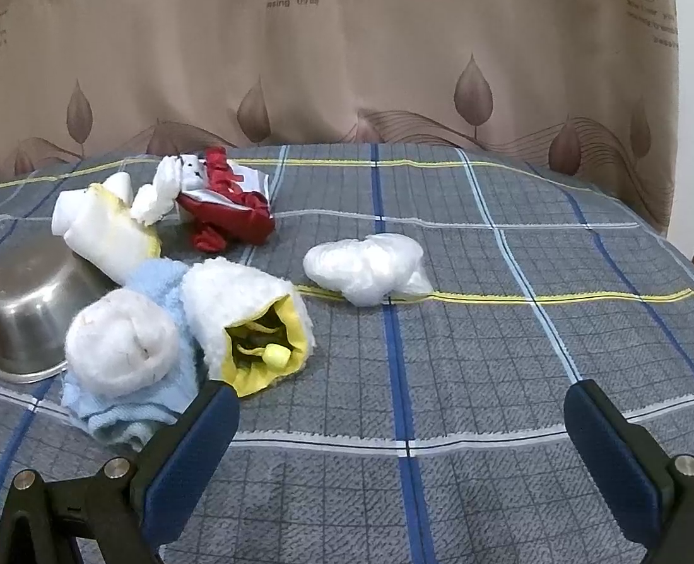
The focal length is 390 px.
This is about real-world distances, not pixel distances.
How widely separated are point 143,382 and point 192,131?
0.40 meters

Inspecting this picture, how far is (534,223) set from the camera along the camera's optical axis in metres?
0.34

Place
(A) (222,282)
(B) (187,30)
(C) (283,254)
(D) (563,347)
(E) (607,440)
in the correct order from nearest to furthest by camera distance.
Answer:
(E) (607,440) → (A) (222,282) → (D) (563,347) → (C) (283,254) → (B) (187,30)

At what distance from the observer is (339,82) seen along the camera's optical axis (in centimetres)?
41.3

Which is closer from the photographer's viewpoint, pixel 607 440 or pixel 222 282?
pixel 607 440

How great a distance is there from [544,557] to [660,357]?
6.57 inches

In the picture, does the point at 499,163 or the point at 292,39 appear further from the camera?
the point at 499,163

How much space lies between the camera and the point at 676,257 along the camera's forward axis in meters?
0.30

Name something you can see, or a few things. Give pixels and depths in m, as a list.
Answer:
- white fluffy roll [120,340]: 0.127 m
- blue towel [152,404]: 0.145 m

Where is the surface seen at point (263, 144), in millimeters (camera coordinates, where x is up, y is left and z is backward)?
(166, 106, -451)

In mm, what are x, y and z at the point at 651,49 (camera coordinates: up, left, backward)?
(271, -339, -283)

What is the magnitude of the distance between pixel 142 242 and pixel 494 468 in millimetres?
256

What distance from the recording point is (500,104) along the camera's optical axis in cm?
42.9

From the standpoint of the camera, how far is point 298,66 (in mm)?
396

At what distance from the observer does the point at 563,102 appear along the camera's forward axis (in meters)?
0.42

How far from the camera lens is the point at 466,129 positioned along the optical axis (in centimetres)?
45.4

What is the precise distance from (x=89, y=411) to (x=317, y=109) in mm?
399

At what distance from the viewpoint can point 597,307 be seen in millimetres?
239
